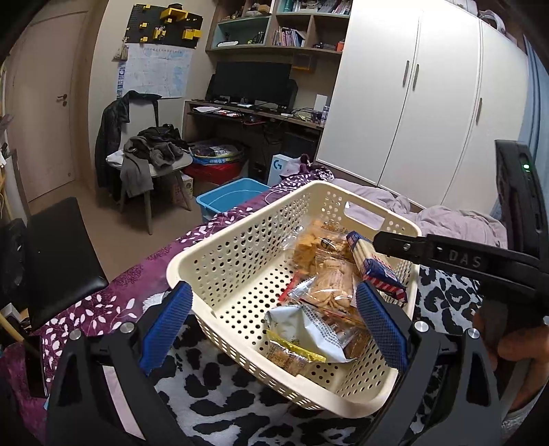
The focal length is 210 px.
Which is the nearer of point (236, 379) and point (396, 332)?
point (396, 332)

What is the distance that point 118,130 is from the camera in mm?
1057

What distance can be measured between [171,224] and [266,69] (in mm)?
1453

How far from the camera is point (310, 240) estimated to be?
28.7 cm

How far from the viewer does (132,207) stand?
1.440m

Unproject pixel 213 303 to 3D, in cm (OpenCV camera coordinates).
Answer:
(-6.9, 9.2, 23.0)

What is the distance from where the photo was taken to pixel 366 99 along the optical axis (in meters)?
1.027

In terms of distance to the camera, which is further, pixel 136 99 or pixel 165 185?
pixel 165 185

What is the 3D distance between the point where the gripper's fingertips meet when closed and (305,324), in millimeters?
71

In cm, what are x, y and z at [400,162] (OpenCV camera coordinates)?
(78.6, -38.2, 108.2)

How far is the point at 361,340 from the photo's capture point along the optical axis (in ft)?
0.596

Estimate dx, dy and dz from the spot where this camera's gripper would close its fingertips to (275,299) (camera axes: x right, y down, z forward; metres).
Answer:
(0.004, 0.063, 0.136)

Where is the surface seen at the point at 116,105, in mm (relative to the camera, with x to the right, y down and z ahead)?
(-1092, -839, 989)

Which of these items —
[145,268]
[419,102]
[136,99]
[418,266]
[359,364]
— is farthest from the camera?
[136,99]

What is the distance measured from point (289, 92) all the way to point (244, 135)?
0.741 m

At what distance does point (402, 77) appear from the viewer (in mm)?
837

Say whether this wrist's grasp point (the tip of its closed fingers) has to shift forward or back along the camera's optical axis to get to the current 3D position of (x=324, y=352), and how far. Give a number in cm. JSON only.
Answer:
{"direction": "forward", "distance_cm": 2.3}

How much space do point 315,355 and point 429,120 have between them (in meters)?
1.351

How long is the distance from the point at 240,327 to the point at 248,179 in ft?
4.443

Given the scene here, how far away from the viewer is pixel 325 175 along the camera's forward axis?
1.294 m

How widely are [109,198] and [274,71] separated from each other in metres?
1.788

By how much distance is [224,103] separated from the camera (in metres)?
1.699

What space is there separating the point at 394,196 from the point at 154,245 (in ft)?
5.090

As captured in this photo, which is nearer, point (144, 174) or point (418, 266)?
point (418, 266)

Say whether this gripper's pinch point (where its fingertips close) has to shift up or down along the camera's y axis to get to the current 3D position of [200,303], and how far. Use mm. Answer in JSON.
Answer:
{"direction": "down", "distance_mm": 19}

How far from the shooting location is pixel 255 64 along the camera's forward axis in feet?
4.715

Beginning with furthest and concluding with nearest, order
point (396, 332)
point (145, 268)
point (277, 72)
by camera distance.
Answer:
point (277, 72) → point (145, 268) → point (396, 332)
